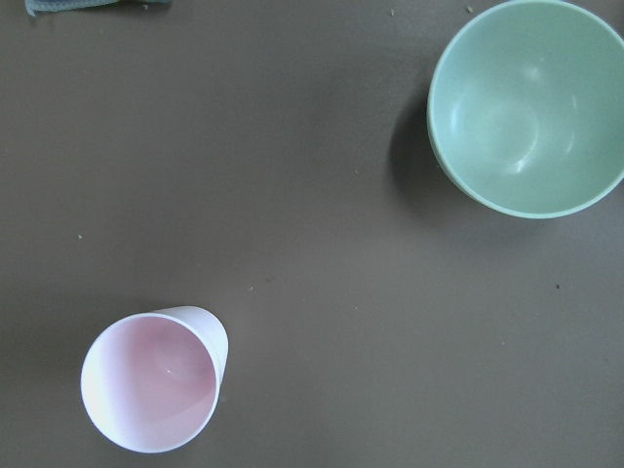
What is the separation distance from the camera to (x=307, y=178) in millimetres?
330

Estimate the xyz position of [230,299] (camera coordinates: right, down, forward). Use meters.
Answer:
(-0.061, 0.049, 0.330)

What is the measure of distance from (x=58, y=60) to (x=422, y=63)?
0.872 feet

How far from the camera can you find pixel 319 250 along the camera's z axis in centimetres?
33.0

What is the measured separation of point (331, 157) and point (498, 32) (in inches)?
5.32

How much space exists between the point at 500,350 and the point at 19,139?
385 millimetres

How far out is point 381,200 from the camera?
1.081ft

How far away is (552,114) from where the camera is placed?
12.30 inches

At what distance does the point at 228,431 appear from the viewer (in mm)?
331

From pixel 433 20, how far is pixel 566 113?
0.114 meters

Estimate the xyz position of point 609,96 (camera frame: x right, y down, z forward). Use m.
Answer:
(0.189, -0.087, 0.286)

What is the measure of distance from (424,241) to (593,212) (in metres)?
0.125

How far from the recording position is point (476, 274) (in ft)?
1.082

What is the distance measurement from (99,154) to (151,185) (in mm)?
44

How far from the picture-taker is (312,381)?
0.330m

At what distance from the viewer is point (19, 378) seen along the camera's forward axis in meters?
0.330

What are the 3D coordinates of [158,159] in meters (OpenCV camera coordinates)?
(-0.113, -0.054, 0.330)

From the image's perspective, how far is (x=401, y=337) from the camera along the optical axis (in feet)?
1.083
